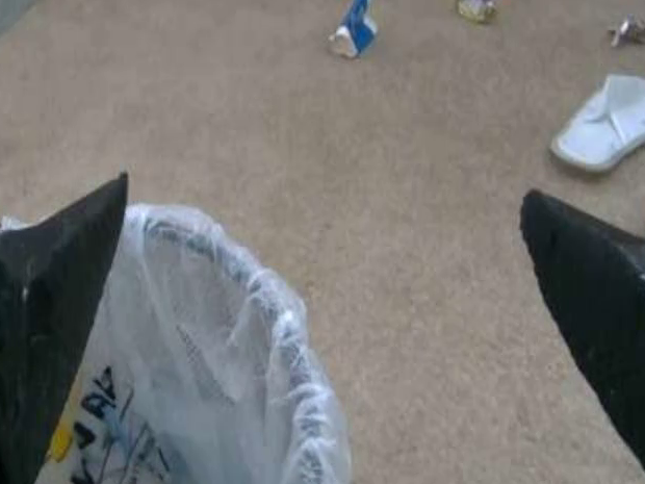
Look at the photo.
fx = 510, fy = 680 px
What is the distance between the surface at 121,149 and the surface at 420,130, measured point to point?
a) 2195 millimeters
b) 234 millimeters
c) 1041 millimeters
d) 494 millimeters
d) 494 millimeters
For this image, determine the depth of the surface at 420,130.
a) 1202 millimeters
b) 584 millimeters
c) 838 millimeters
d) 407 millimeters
c) 838 millimeters
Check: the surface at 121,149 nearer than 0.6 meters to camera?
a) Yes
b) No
b) No
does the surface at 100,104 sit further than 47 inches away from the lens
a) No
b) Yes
a) No
